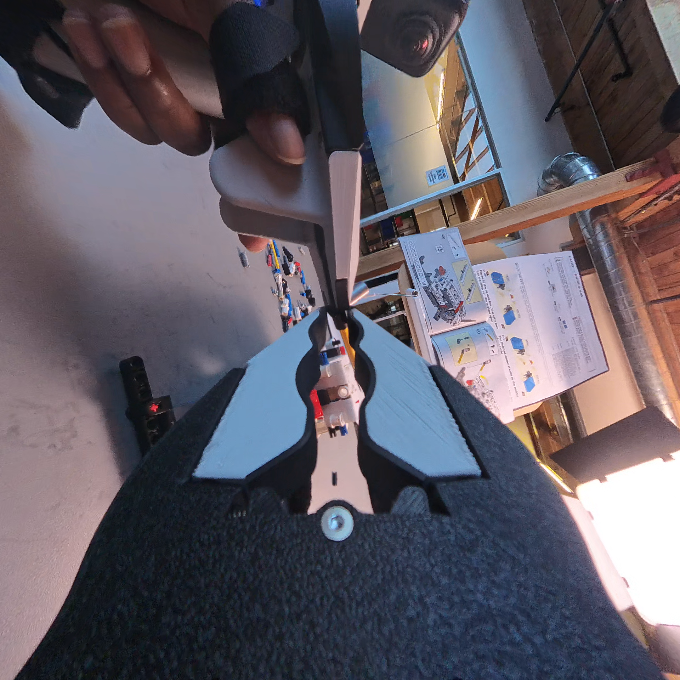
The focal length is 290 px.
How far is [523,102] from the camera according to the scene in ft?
11.725

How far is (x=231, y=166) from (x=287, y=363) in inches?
3.18

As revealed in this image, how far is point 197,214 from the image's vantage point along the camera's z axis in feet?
0.797

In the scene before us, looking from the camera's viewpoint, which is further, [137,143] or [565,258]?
[565,258]

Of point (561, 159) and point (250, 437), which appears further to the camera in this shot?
point (561, 159)

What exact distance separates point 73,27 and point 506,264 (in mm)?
633

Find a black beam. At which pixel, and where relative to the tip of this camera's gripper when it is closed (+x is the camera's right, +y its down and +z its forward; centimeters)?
[141,401], offset (-9.8, 4.5, -1.1)

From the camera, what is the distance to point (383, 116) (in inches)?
167.09

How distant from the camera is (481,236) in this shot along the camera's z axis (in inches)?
98.51

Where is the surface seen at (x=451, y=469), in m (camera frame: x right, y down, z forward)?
(0.025, 0.030, 0.065)

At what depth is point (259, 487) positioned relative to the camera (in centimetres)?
6.3

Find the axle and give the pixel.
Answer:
(345,336)

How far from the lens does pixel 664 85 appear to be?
223.5 centimetres

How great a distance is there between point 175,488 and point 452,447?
0.063 metres

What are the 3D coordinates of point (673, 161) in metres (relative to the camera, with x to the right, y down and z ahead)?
(2.421, -1.296, 2.073)

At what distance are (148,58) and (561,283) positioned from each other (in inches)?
29.86

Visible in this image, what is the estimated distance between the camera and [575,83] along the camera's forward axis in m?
3.351

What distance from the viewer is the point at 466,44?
3.657 metres

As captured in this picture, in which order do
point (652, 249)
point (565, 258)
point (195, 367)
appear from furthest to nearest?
point (652, 249) → point (565, 258) → point (195, 367)

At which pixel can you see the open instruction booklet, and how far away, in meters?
(478, 324), 0.538 meters
